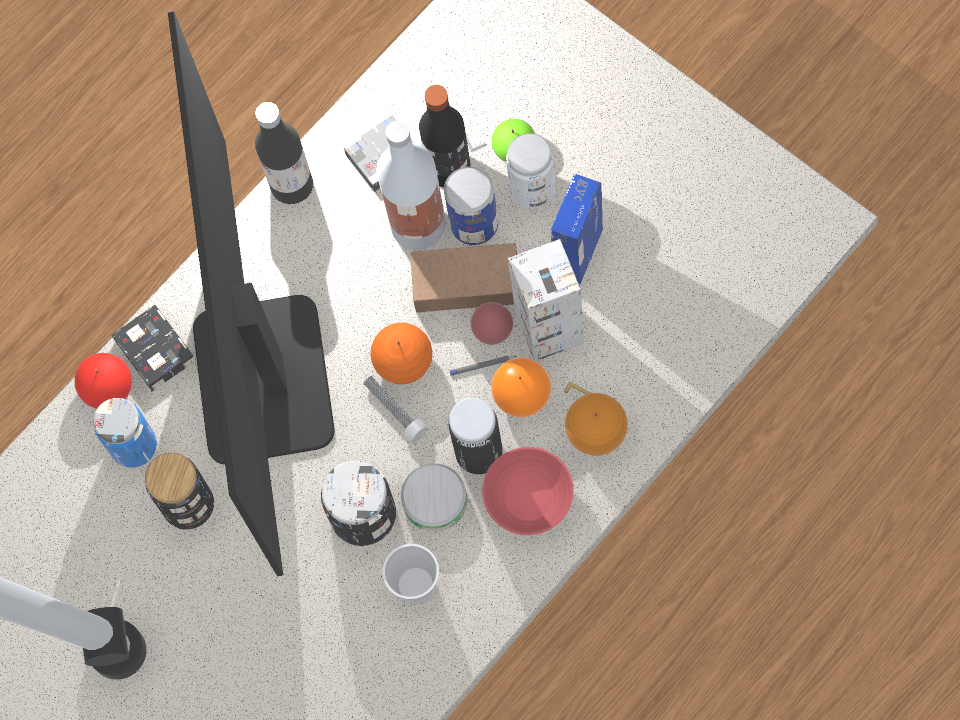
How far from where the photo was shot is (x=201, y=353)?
10.248ft

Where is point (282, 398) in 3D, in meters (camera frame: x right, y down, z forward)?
(-0.263, 0.051, 3.096)

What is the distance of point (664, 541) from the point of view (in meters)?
3.751

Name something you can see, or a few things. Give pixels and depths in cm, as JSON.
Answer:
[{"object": "jar", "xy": [531, 170], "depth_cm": 306.1}, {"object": "can", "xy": [471, 205], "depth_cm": 304.9}]

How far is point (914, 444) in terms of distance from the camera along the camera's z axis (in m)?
3.779

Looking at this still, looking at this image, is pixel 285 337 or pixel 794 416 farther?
pixel 794 416

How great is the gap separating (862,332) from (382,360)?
110.6 centimetres

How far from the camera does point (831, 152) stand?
3956 mm

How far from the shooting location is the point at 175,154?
4.030 meters

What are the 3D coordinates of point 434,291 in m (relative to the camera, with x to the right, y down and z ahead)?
(-0.061, -0.091, 3.095)

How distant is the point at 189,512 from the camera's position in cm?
298.3

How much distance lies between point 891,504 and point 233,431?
4.816ft

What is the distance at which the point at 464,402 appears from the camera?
2934 millimetres

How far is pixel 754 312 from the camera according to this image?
10.190 ft

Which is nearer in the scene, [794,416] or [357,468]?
[357,468]

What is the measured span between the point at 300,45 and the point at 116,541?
1308mm

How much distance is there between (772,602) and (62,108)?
1.500 meters

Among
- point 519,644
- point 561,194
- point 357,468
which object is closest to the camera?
point 357,468
